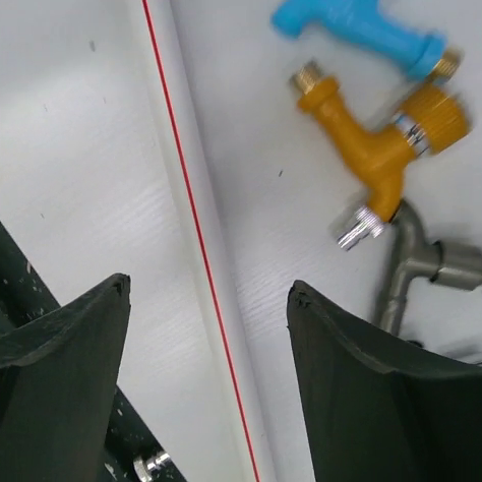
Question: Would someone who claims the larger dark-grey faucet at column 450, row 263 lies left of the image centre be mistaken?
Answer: Yes.

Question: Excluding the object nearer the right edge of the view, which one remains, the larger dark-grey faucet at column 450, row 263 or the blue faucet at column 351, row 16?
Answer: The blue faucet.

